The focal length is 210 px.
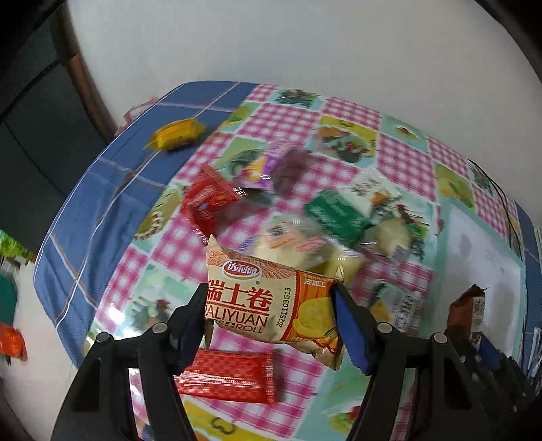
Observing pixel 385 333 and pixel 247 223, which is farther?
pixel 247 223

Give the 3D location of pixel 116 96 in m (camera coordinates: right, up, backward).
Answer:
(-0.823, 0.727, -0.695)

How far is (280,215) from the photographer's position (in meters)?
0.264

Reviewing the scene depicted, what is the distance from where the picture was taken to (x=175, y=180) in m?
0.298

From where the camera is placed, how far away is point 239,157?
0.313 metres

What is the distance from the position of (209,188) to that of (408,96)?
45.7 cm

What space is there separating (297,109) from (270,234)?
30.9 cm

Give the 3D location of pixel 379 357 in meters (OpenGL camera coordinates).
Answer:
(0.039, -0.044, -0.057)

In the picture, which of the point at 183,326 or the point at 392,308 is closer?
the point at 183,326

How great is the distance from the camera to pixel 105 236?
0.837ft

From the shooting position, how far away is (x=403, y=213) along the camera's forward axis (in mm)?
263

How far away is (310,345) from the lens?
0.304 feet

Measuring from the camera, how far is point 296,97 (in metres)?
0.385

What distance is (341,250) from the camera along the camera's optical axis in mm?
197

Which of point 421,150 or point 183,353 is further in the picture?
point 421,150

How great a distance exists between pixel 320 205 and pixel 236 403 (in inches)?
9.51

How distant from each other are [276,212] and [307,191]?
0.055 m

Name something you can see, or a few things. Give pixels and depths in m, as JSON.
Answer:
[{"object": "glossy pink-gingham patchwork cloth", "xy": [285, 122], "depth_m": 0.349}, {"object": "roll pack", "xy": [271, 302], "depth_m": 0.090}, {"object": "purple wrapper", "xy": [271, 168], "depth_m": 0.251}, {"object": "blue plaid cloth", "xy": [91, 204], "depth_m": 0.287}]
